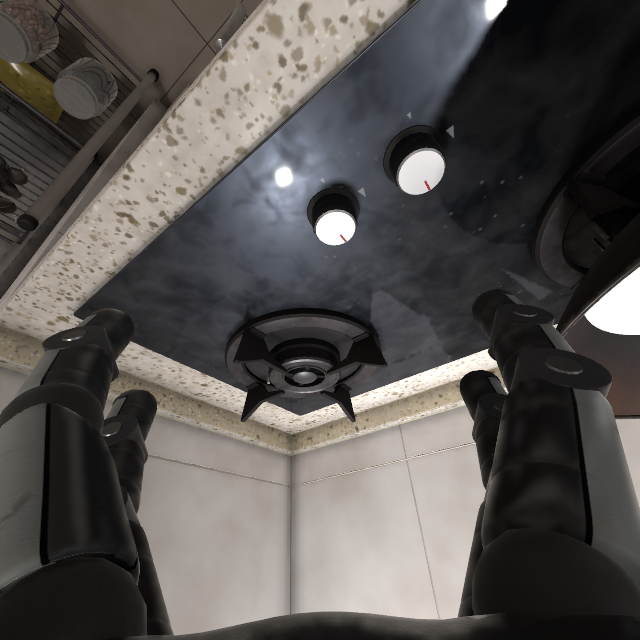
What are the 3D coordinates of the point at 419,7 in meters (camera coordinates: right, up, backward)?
(0.058, 0.183, -0.190)

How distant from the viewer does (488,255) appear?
1.128ft

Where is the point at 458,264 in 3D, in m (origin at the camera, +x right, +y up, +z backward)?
(0.150, 0.060, -0.352)

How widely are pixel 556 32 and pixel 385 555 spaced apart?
653 millimetres

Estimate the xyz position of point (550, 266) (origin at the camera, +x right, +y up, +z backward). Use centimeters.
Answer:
(24.2, 5.6, -34.3)

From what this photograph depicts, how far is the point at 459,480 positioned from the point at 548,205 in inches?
16.70

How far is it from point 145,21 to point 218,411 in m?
0.931

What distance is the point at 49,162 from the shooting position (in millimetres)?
904

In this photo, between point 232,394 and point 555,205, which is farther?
point 232,394

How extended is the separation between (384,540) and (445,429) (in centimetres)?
21.0

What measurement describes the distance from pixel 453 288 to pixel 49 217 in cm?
99.6

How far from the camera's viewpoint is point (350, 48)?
0.688ft

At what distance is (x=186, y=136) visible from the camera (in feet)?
0.806

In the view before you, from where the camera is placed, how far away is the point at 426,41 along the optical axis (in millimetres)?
203

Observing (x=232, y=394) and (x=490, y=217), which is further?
(x=232, y=394)

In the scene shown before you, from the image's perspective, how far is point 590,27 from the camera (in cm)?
20.1

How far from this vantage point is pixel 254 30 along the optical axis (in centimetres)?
20.1

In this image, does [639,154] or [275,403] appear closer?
[639,154]

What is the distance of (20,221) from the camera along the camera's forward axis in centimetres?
44.0

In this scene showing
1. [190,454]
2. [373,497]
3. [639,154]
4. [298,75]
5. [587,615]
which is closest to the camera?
[587,615]

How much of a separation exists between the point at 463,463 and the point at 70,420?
0.582 m

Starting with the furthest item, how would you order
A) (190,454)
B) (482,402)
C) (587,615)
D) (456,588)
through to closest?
1. (190,454)
2. (456,588)
3. (482,402)
4. (587,615)

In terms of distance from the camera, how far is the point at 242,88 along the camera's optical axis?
0.224 m
